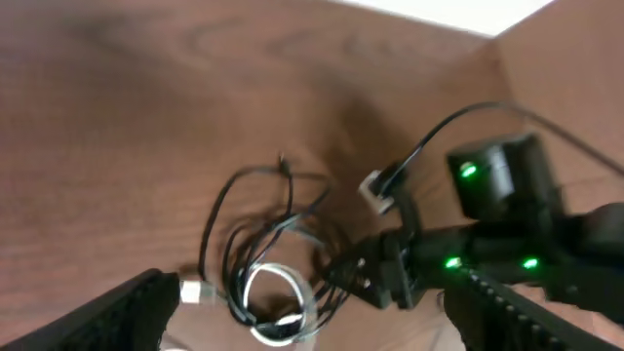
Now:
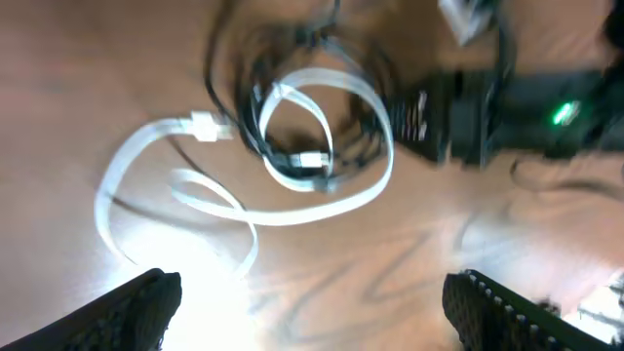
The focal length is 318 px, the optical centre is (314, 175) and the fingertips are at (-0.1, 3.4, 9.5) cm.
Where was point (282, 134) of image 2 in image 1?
[262, 301]
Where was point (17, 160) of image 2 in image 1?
out of view
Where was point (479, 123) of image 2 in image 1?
[400, 277]
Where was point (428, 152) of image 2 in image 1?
[373, 301]
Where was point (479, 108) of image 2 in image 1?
[398, 267]
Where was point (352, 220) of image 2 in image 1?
out of view
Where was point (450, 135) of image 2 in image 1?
[385, 286]
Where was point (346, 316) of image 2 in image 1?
out of view
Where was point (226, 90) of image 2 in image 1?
[216, 274]
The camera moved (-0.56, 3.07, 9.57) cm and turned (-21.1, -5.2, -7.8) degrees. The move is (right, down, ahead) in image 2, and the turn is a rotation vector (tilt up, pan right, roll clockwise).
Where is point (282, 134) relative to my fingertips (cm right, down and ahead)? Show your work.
In image 1: (262, 301)
Lens distortion: small
With the camera's turn undone = (262, 301) rotated by (21.1, 5.2, 7.8) degrees = (286, 172)
Shift in y = 172 - 134 = 38 px
Pixels from centre = 172 - 175 = -3 px
Depth = (focal length × move down - pixels from centre × move ahead) / shift = (318 × 3.07 - (-3) × 9.57) / 38 = (976.26 - (-28.71)) / 38 = 1004.97 / 38 = 26.4 cm
Right of the camera = (x - centre x) × depth / focal length = (282 - 314) × 26.4 / 318 = -2.7 cm
Down from the camera = (y - centre y) × depth / focal length = (134 - 175) × 26.4 / 318 = -3.4 cm
From the fingertips = (right, down, depth) - fingertips = (-2.7, -3.4, 26.4) - (-0.1, 3.4, 9.5) = (-2.6, -6.8, 16.9) cm
If I closed now, would that point be between the fingertips? no
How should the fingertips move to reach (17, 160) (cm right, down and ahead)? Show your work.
In image 1: out of view, so can't triangulate
Depth by eye ≈ 18.5 cm
Right of the camera ≈ -17.5 cm
Down from the camera ≈ -0.9 cm
From the fingertips = (right, down, depth) - fingertips = (-17.5, -0.9, 18.5) - (-0.1, 3.4, 9.5) = (-17.4, -4.3, 9.0) cm
If I closed now, would that point be between the fingertips? no
